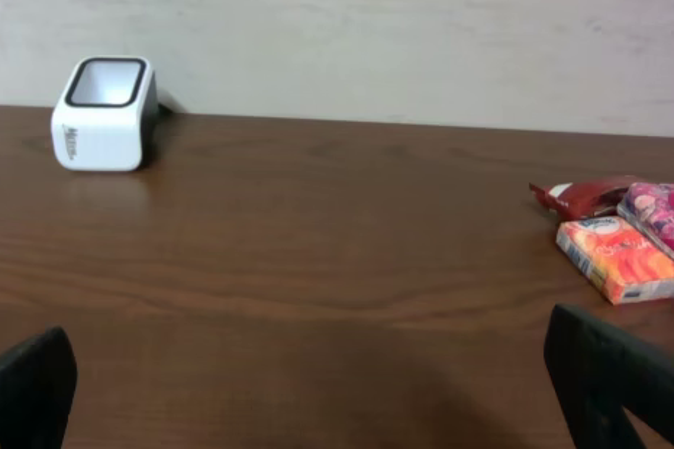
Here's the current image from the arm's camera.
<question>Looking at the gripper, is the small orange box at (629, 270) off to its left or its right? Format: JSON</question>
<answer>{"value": "right"}</answer>
